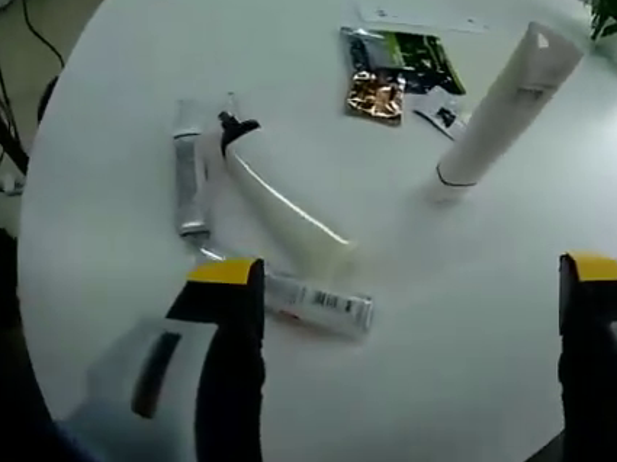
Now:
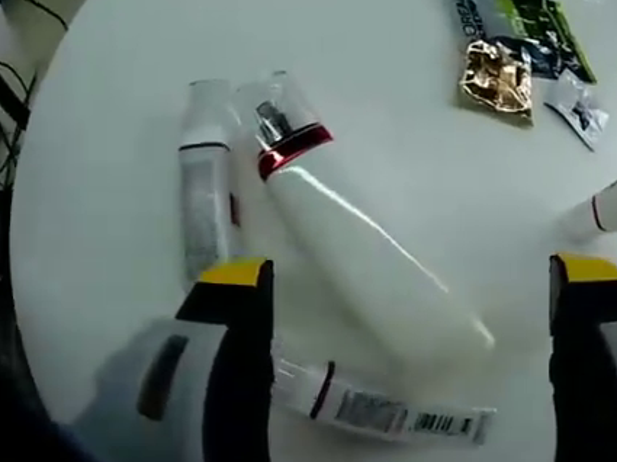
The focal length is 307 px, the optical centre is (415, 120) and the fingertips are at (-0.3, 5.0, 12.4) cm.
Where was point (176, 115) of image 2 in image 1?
[166, 120]
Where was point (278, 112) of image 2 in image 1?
[230, 117]
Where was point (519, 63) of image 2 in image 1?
[394, 84]
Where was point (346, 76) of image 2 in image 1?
[272, 97]
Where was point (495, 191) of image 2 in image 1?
[372, 165]
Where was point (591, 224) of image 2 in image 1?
[439, 182]
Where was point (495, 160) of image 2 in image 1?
[372, 147]
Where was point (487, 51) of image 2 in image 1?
[368, 78]
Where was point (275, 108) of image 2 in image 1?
[229, 115]
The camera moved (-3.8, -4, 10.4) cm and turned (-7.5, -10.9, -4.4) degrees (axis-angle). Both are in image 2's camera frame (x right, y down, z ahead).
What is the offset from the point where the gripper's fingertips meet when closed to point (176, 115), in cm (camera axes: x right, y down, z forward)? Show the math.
Match in image 1: (166, 120)
Lens distortion: too large to triangulate
Depth ≈ 14.9 cm
Right of the camera ≈ -15.0 cm
Down from the camera ≈ -0.3 cm
From the fingertips = (right, down, depth) - fingertips = (-15.0, -0.3, 14.9) - (-0.3, 5.0, 12.4) = (-14.7, -5.3, 2.5) cm
Would the fingertips close on that exact spot? no
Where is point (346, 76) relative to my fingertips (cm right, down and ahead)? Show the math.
Match in image 1: (272, 97)
Lens distortion: small
Without the rotation = (272, 97) rotated by (7.5, 10.9, 4.4) degrees = (339, 50)
Parallax in y = 50 - 76 = -26 px
Pixels from centre = 50 - 120 = -70 px
Depth = (focal length * move down - pixels from centre * move ahead) / parallax = (307 * (-4) - (-70) * 10.4) / (-26) = (-1228 - (-728)) / (-26) = -500 / (-26) = 19.2 cm
Right of the camera = (x - centre x) * depth / focal length = (346 - 415) * 19.2 / 307 = -4.3 cm
Down from the camera = (y - centre y) * depth / focal length = (76 - 120) * 19.2 / 307 = -2.8 cm
From the fingertips = (right, down, depth) - fingertips = (-4.3, -2.8, 19.2) - (-0.3, 5.0, 12.4) = (-4.0, -7.8, 6.8) cm
Would the fingertips close on that exact spot? no
